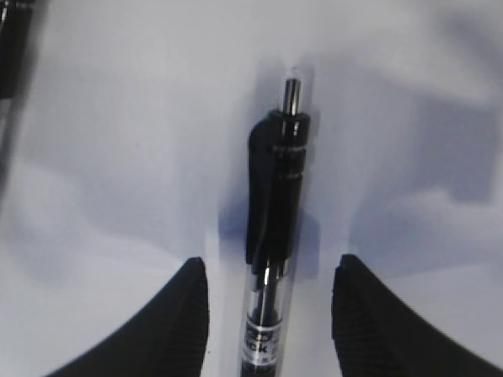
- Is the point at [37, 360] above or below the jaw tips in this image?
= Below
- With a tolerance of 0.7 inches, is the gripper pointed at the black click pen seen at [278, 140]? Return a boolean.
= False
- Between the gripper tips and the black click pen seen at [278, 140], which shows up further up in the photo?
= The black click pen seen at [278, 140]
